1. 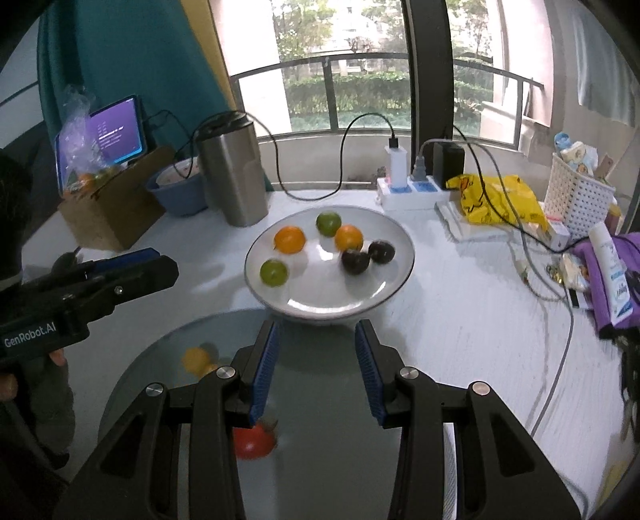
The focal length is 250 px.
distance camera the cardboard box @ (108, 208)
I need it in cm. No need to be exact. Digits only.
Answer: 31
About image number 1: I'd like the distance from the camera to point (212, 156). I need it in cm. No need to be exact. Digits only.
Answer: 29
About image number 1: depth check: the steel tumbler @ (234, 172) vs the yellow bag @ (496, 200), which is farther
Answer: steel tumbler
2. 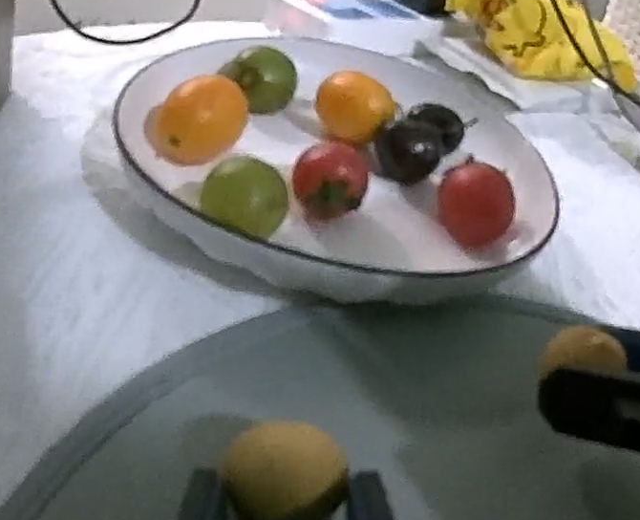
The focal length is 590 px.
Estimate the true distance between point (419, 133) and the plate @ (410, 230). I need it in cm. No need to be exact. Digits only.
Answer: 4
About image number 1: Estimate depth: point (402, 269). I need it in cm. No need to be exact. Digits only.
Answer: 23
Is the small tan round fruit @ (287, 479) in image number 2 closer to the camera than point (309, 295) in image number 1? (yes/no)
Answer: Yes
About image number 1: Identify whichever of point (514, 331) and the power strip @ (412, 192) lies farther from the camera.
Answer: power strip @ (412, 192)
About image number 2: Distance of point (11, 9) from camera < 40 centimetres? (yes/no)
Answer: Yes
